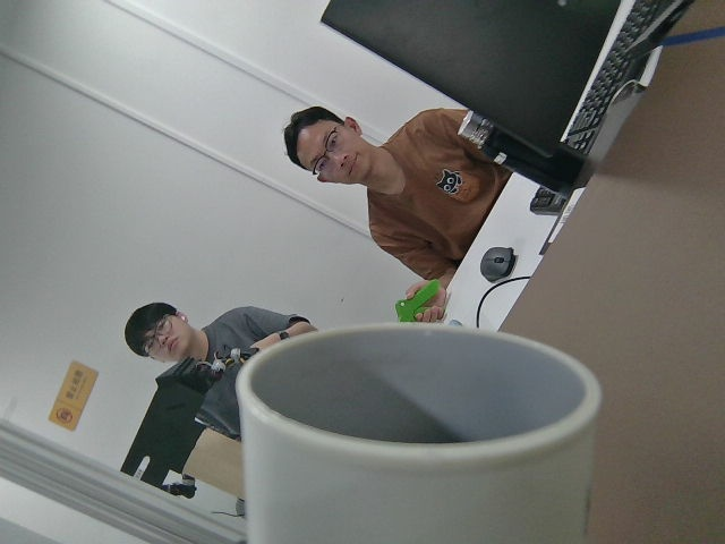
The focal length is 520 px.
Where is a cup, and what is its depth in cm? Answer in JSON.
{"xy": [397, 433], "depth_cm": 16.1}
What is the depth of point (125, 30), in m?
2.363
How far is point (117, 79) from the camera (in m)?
2.409
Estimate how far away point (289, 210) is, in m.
2.534
